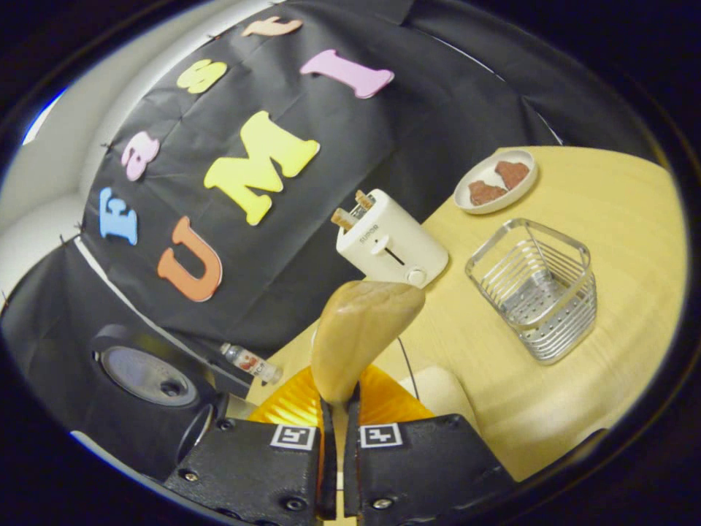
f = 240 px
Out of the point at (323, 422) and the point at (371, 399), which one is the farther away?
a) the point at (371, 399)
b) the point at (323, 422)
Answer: a
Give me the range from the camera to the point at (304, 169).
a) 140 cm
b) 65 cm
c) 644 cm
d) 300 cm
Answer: b
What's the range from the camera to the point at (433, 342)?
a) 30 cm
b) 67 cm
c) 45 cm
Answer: a
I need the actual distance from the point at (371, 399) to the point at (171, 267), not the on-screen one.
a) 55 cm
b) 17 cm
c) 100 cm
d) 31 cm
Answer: c
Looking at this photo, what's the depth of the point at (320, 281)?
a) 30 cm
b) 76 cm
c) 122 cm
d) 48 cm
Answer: b
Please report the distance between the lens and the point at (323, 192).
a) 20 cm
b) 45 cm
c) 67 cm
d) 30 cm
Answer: c
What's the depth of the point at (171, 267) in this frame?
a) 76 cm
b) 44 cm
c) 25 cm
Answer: a
